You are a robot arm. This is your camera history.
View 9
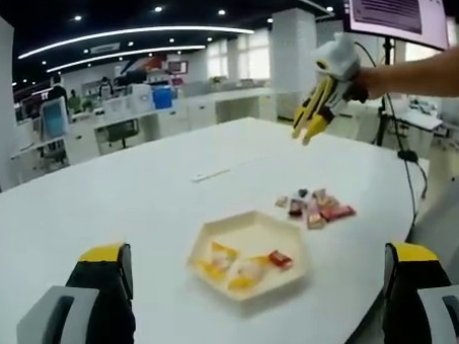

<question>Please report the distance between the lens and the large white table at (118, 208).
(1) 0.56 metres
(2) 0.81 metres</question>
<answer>1</answer>
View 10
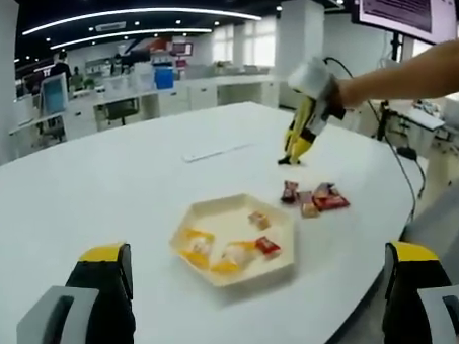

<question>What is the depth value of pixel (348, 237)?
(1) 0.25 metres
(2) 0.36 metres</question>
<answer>2</answer>
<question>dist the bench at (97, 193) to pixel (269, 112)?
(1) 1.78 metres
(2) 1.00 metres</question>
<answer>2</answer>
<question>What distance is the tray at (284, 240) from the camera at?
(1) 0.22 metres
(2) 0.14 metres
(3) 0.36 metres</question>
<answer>3</answer>
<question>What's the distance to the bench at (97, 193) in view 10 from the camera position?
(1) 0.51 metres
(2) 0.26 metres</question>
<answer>1</answer>
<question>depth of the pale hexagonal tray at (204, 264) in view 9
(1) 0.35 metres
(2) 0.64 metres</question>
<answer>1</answer>
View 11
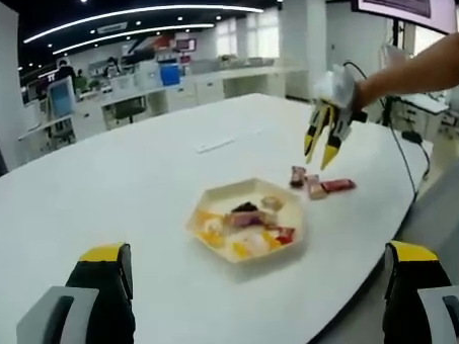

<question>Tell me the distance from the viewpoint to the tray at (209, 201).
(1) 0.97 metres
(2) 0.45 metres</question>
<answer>2</answer>
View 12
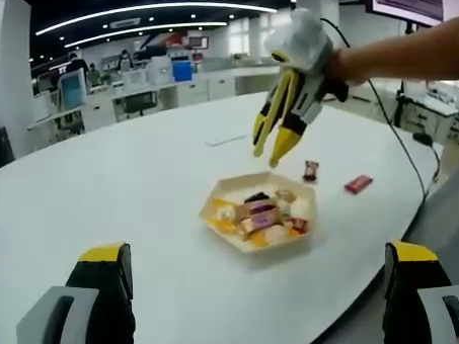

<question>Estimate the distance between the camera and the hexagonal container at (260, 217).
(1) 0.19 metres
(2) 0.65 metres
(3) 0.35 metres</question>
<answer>3</answer>
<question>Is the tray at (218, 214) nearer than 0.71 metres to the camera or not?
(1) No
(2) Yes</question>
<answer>2</answer>
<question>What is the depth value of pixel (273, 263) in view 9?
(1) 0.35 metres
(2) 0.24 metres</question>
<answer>1</answer>
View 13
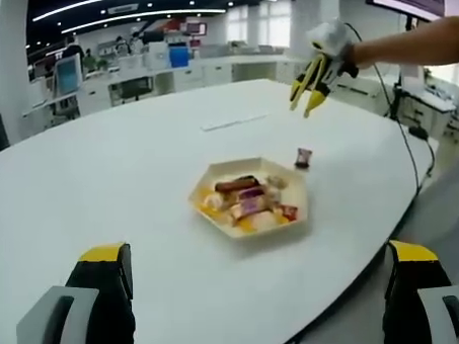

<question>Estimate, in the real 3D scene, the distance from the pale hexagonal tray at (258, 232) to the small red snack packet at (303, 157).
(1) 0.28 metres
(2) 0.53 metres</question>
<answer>1</answer>
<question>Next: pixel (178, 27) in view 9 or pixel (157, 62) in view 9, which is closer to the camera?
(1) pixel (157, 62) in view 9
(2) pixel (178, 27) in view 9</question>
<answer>2</answer>
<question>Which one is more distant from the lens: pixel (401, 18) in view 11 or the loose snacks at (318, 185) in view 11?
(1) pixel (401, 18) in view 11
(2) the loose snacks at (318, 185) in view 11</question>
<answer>1</answer>
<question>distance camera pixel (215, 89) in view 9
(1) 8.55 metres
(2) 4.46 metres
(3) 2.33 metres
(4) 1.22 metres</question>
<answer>2</answer>
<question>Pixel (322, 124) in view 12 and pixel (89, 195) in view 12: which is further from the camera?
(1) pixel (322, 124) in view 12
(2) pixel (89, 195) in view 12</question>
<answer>1</answer>
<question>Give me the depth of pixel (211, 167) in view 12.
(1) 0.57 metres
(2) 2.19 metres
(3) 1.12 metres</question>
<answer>1</answer>
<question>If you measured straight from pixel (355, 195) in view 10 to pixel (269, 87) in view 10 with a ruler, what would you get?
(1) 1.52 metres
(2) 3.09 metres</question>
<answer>2</answer>
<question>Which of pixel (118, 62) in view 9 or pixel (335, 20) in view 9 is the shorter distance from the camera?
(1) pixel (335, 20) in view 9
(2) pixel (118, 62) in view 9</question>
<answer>1</answer>
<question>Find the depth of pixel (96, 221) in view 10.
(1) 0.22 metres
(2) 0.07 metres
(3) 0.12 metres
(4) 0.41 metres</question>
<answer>4</answer>
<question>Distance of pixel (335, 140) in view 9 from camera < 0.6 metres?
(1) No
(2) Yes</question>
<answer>1</answer>
